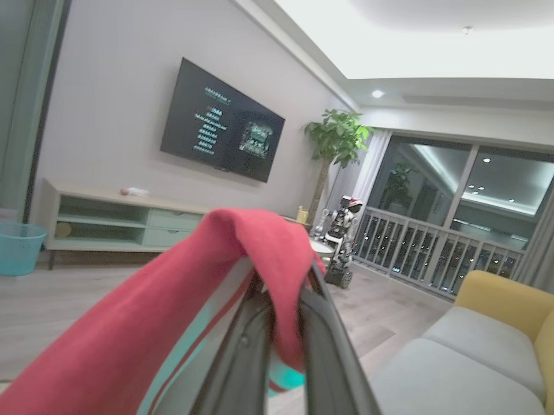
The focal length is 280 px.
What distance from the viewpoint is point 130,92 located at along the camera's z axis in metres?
2.097

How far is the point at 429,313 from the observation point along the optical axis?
10.235 feet

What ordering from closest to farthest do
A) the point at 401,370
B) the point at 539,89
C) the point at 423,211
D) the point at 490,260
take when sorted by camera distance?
the point at 401,370, the point at 539,89, the point at 490,260, the point at 423,211

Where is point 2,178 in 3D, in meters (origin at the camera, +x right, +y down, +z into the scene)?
(-2.000, -0.210, 2.060)

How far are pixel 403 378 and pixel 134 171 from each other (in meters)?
2.191

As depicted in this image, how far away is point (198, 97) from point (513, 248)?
368.9 centimetres

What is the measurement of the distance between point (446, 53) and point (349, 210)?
1780mm

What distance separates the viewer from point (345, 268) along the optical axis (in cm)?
322.9

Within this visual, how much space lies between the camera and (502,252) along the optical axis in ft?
10.477

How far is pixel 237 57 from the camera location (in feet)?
8.782

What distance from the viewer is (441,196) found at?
3742 mm

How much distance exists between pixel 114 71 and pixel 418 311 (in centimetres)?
355.7

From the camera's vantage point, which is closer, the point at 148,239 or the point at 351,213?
the point at 148,239

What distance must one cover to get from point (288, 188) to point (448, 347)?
2589 mm

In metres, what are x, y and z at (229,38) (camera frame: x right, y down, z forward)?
(-0.409, -1.465, 2.583)

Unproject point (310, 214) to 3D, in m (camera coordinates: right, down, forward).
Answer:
(0.441, 0.090, 3.728)

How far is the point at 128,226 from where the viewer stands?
6.361 ft

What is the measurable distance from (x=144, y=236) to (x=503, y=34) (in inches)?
123.01

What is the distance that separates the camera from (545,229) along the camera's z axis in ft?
9.325

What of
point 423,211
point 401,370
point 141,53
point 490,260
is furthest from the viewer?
point 423,211

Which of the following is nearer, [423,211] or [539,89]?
[539,89]

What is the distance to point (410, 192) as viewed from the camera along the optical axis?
4.009 m

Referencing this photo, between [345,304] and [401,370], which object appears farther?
[345,304]
